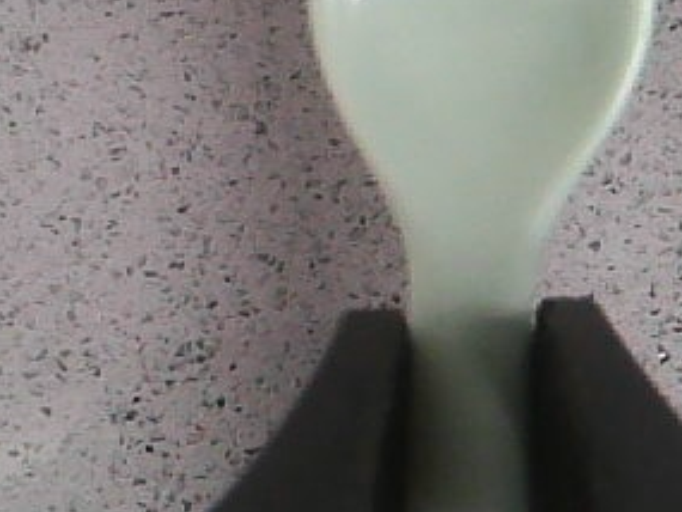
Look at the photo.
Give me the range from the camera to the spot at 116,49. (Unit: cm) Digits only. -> 28
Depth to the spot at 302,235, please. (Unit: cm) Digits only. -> 27
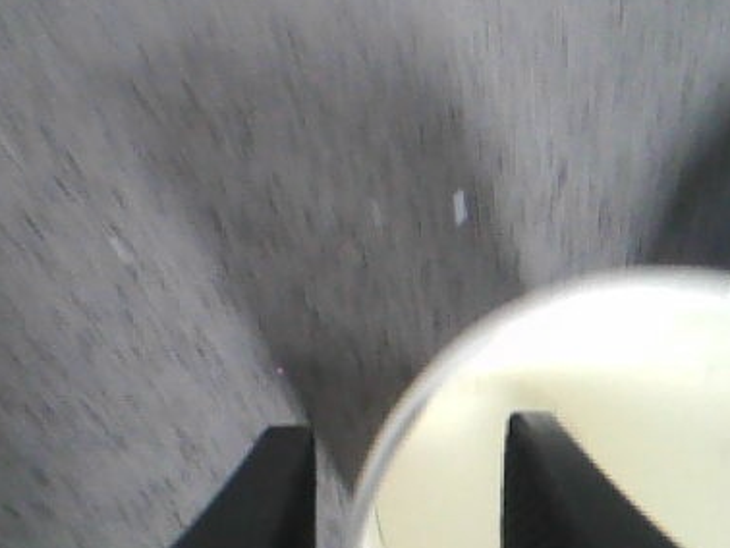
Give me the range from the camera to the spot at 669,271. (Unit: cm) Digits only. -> 27
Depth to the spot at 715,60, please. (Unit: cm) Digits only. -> 28
